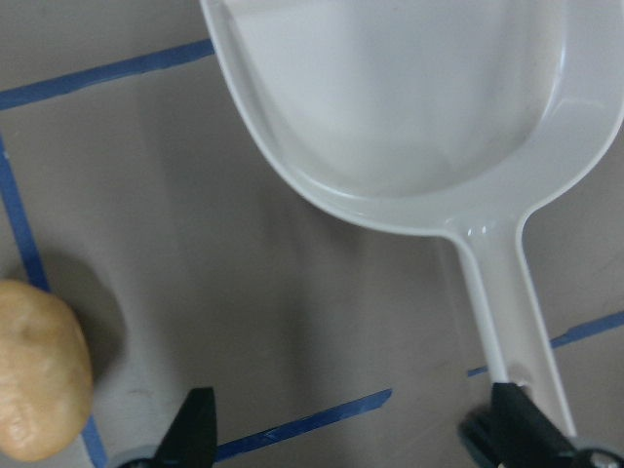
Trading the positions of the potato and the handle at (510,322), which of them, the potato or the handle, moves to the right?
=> the potato
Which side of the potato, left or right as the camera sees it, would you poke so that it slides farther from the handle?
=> right
